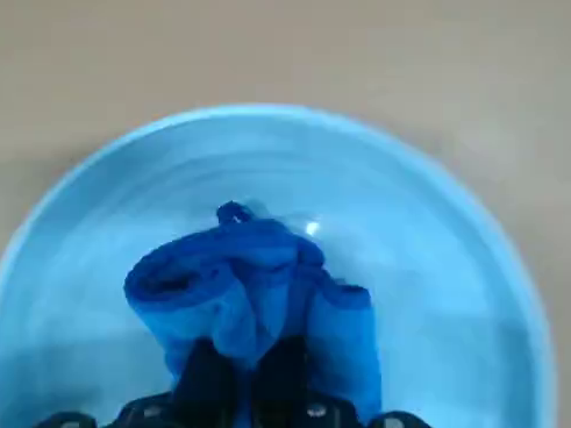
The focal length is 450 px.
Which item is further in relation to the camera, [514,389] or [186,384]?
[514,389]

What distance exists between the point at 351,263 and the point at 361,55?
7.6 centimetres

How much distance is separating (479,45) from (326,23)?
2.19 inches

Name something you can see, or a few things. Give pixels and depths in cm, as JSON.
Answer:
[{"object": "blue cloth", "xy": [251, 291], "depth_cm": 13.5}, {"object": "plastic plate", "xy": [462, 284], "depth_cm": 15.7}]

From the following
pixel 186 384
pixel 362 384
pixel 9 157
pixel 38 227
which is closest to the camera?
pixel 186 384

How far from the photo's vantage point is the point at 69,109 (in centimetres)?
17.5

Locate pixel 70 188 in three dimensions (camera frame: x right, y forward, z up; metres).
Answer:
(-0.074, 0.153, 0.009)

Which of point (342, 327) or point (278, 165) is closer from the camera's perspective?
point (342, 327)

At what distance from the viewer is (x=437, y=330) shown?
0.163m

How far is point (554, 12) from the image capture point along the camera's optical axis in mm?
159

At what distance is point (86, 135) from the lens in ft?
0.576

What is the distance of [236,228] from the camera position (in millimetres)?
146

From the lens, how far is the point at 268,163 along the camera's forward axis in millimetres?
160

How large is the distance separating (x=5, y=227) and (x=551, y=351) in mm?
221

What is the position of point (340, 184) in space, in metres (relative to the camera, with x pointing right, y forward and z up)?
(0.019, 0.159, 0.010)

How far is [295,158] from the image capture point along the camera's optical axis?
158mm

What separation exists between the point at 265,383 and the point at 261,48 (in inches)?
4.64

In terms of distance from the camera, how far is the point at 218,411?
0.342ft
